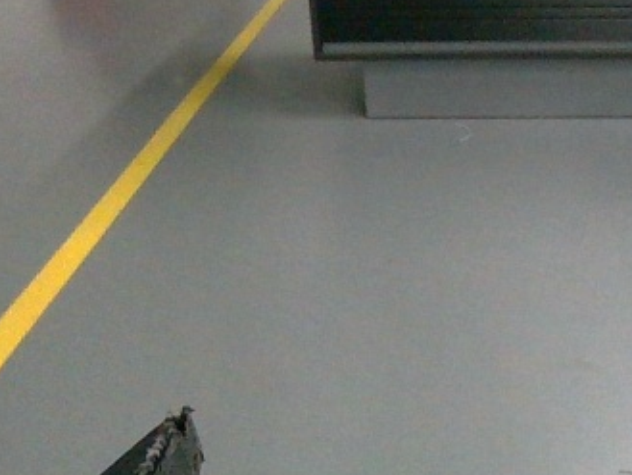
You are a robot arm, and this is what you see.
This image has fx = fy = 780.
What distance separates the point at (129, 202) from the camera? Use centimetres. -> Maybe 143.0 centimetres.
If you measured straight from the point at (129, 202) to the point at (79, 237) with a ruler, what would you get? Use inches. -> Roughly 4.9 inches in a straight line.
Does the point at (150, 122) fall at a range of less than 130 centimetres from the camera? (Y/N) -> N
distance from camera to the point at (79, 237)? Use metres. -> I'd say 1.338 metres.
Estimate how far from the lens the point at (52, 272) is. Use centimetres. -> I'd say 124.7 centimetres.
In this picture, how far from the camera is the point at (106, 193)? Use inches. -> Its depth is about 58.2 inches.
